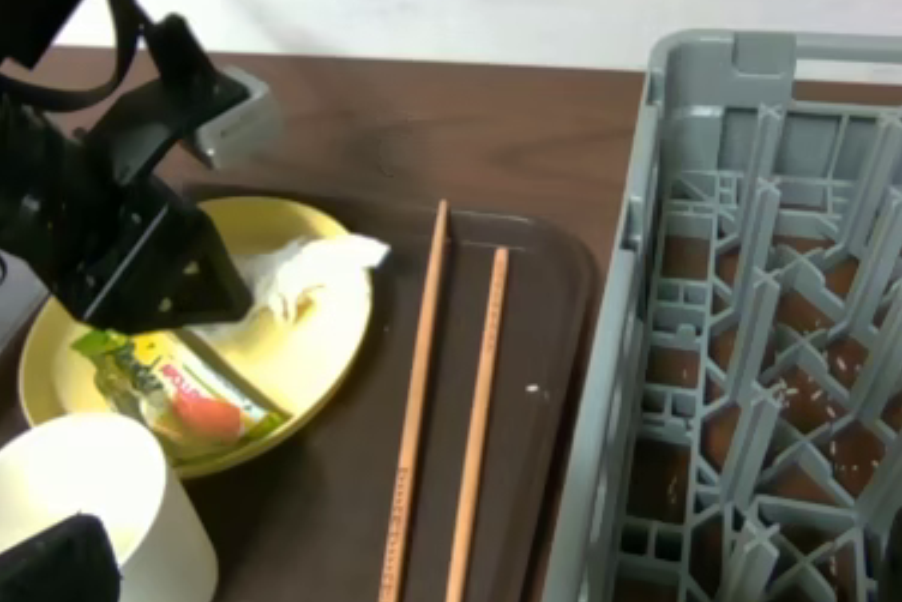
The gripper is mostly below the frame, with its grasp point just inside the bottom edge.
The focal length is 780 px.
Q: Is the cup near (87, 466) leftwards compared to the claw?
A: yes
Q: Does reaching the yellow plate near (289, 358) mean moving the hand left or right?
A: left
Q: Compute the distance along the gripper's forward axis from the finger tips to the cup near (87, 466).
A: roughly 16.7 cm
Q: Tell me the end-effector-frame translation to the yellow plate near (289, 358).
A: 10.2 cm left, 12.6 cm down, 28.3 cm forward
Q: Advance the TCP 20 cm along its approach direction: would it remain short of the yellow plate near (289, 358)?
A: yes
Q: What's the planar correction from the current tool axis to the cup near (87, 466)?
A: 15.0 cm left, 10.8 cm down
